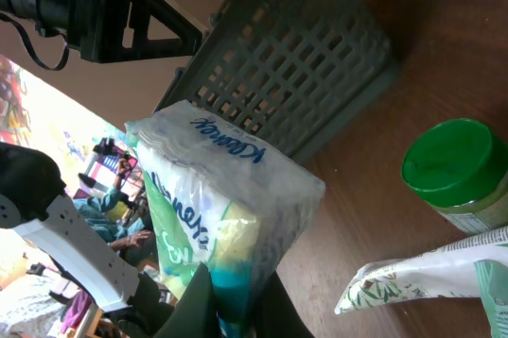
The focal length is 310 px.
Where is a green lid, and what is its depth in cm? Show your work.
Pixel: (455, 166)
Edge pixels: (423, 134), (487, 194)
Apparent size = sqrt((487 - 423)^2 + (194 - 134)^2) = 88 px
Real size ≈ 6.7 cm
Distance = focal length * real size / apparent size = 310 * 6.7 / 88 = 23.6 cm
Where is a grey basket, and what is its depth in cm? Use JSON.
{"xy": [293, 65], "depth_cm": 46.4}
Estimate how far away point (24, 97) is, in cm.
253.7
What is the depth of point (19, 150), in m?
0.398
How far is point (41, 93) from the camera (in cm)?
251.3
